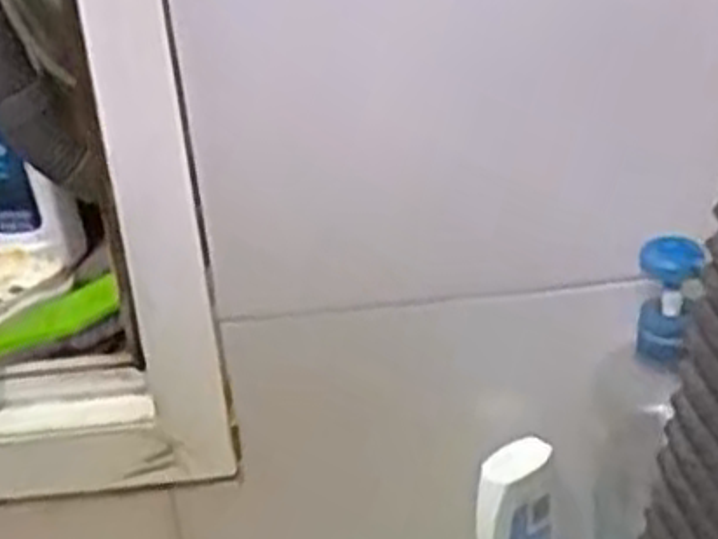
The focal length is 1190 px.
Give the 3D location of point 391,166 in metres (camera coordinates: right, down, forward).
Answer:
(0.018, -0.056, 0.654)

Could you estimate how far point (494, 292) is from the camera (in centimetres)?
67.5

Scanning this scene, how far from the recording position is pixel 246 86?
0.615 metres

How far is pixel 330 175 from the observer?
2.136 ft

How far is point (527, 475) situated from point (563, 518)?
8.7cm

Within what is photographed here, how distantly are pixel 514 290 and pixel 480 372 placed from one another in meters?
0.068

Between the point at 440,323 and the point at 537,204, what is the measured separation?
0.095 m

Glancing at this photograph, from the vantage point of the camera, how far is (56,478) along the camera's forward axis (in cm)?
70.7

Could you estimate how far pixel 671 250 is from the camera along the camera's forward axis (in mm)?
582

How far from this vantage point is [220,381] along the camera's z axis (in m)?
0.669

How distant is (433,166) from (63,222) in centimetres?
33.8

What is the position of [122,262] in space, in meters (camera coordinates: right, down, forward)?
(-0.131, -0.004, 0.673)

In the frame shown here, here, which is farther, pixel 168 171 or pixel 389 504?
pixel 389 504

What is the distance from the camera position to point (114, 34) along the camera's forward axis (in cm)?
59.7

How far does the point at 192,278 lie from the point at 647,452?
26.0 centimetres

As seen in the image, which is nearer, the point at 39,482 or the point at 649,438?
the point at 649,438

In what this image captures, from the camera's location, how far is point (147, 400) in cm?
69.2

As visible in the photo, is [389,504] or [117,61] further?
[389,504]

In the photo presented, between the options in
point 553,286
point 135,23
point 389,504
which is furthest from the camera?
point 389,504

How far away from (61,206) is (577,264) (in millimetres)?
401

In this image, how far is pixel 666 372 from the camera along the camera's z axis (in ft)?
1.953

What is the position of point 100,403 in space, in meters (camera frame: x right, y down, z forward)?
(-0.150, 0.078, 0.707)

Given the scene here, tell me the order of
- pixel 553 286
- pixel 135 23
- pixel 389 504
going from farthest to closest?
pixel 389 504 > pixel 553 286 > pixel 135 23
